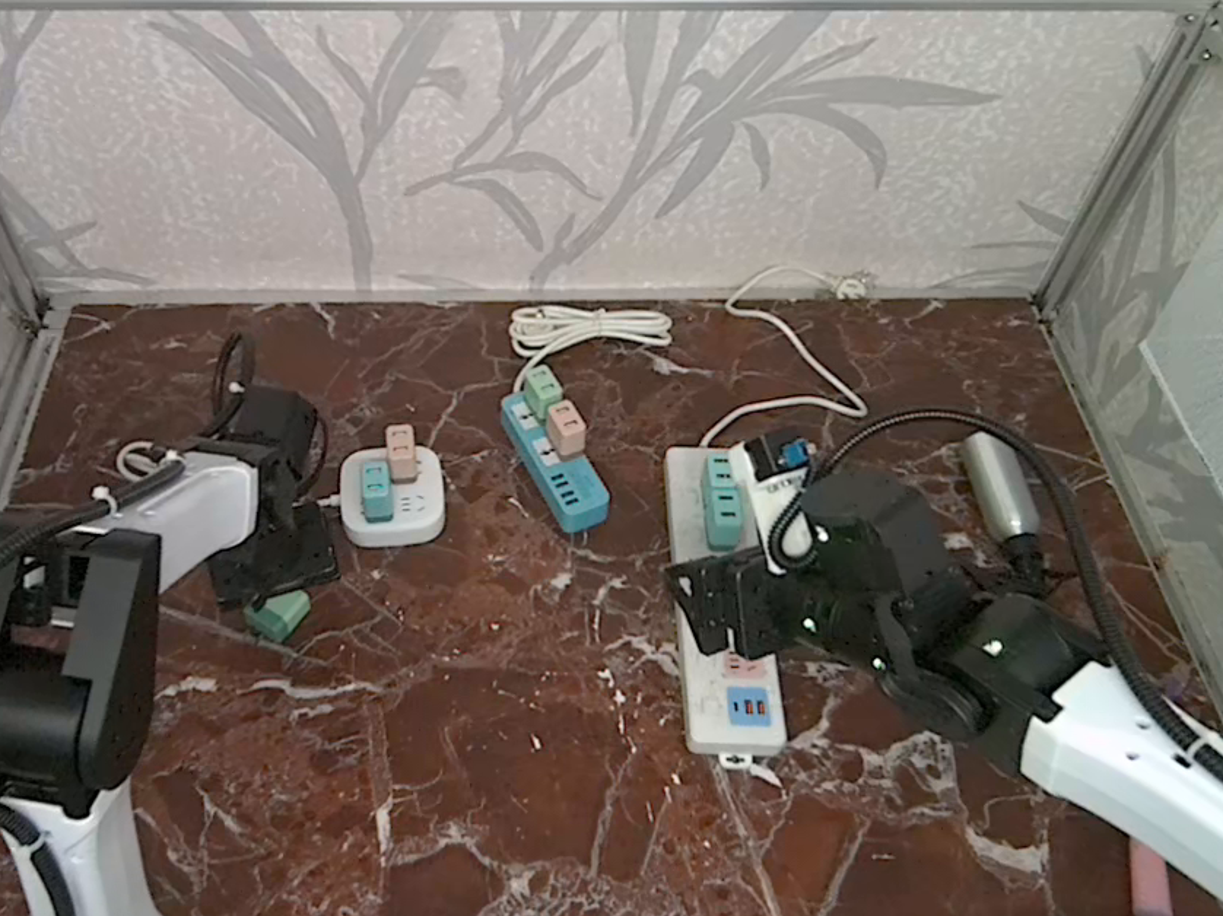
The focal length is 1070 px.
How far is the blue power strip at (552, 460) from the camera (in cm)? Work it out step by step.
Endpoints: (514, 392), (590, 528)
Physical size ~ 16.4 cm
Size in the image = sqrt((590 - 514)**2 + (528 - 392)**2) = 156 px
Distance from the camera = focal length * physical size / size in the image = 1070 * 16.4 / 156 = 112.5 cm
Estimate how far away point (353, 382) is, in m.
1.176
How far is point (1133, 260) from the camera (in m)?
1.156
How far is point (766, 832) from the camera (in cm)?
86.9
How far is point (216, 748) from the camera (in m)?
0.908
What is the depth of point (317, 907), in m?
0.831
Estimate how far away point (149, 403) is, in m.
1.158
